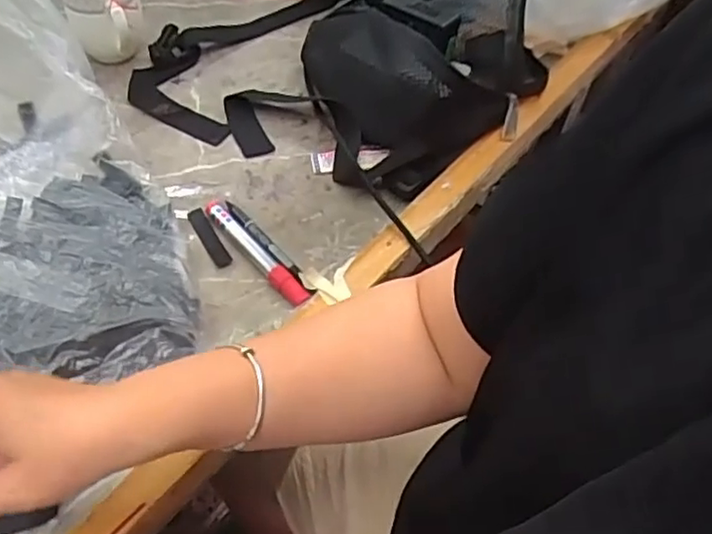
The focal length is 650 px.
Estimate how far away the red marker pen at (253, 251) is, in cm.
55.0
